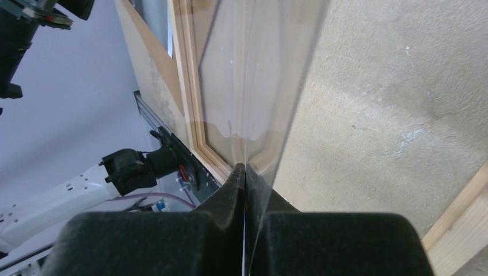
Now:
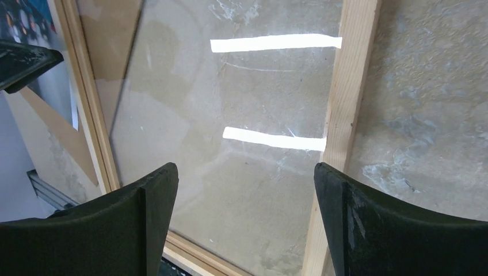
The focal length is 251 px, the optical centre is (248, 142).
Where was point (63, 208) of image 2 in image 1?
[157, 129]
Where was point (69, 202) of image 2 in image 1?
[161, 125]
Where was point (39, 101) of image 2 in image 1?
[142, 23]
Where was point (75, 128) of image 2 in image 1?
[169, 55]
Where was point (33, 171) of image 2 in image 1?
[138, 91]
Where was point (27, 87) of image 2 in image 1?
[134, 9]
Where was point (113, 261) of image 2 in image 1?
on the gripper
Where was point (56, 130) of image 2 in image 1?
[154, 55]
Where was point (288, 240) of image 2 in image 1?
hidden
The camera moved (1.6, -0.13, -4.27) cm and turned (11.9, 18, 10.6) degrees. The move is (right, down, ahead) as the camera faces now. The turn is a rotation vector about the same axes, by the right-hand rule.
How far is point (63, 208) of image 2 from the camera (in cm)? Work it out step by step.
Match in image 1: (157, 129)
Lens distortion: small
With the camera's turn undone = (157, 129) rotated by (-11.9, -18, -10.6) degrees = (54, 213)
Disparity in x = 54 − 63 = -9 px, too small to triangulate
Estimated depth ≈ 59.8 cm
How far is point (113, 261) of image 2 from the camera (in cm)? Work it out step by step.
Match in image 1: it moves with the camera, so can't triangulate
Estimated depth ≈ 7.8 cm
